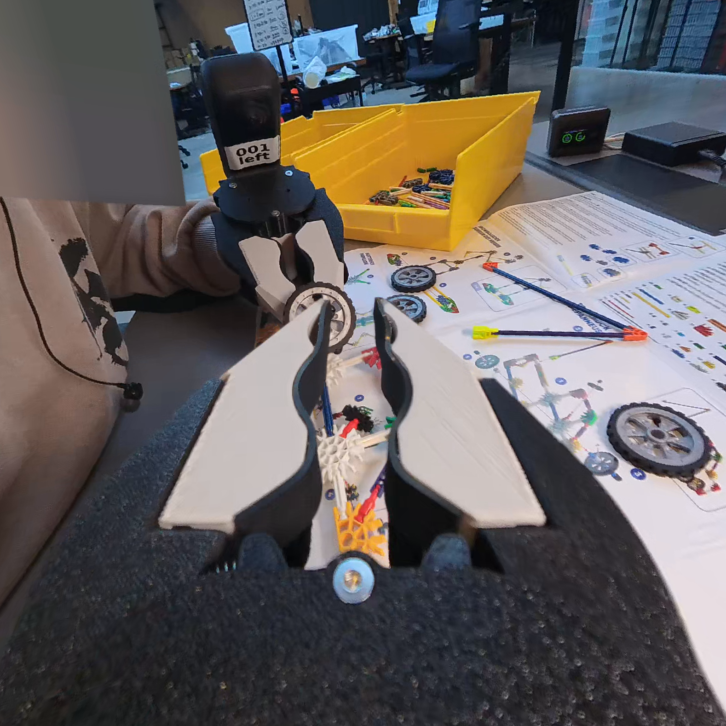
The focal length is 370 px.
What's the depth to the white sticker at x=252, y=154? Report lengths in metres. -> 0.26 meters
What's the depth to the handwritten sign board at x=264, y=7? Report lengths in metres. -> 1.73 meters
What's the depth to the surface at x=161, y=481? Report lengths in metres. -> 0.07 meters
